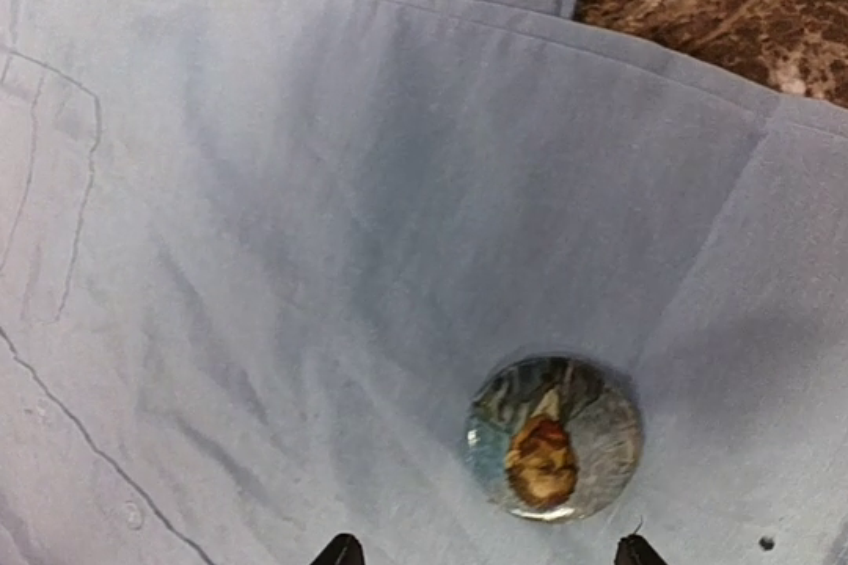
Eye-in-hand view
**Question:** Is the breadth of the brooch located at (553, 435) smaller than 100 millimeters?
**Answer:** yep

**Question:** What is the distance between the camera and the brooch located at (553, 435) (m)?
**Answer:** 0.128 meters

